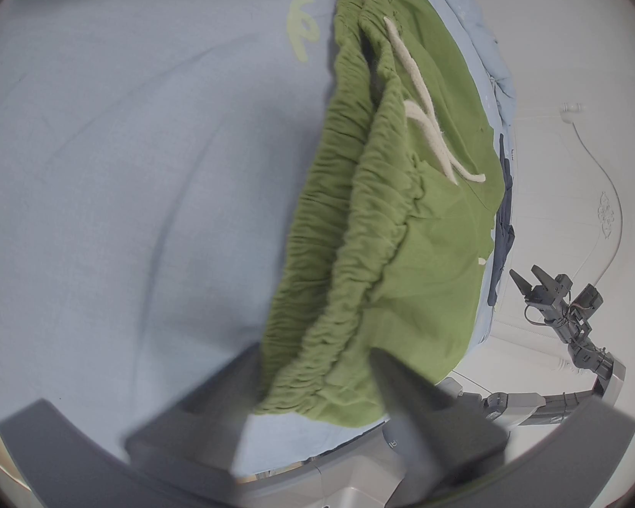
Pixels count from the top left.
point column 318, row 217 range from camera:
0.08 metres
depth reading for point column 212, row 274:
0.07 metres
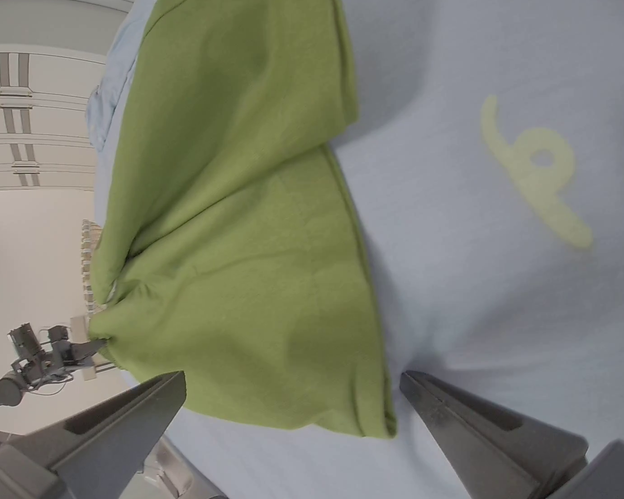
point column 113, row 131 range from camera:
0.51 metres
depth reading for point column 104, row 165:
0.62 metres
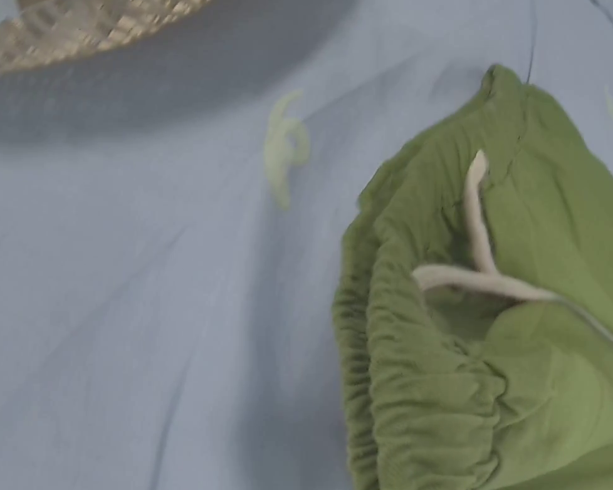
point column 267, row 440 range from camera:
0.12 metres
depth reading for point column 139, row 462:
0.10 metres
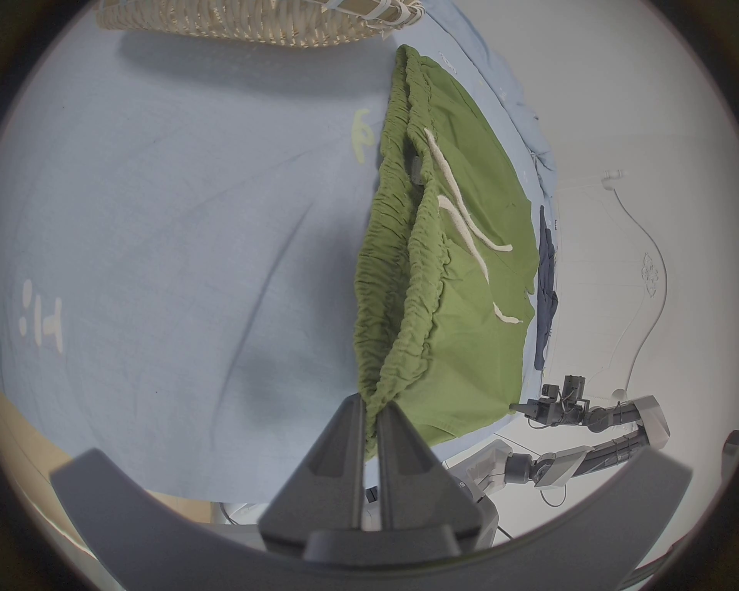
point column 320, row 425 range from camera:
0.12 metres
depth reading for point column 479, row 151:
0.18 metres
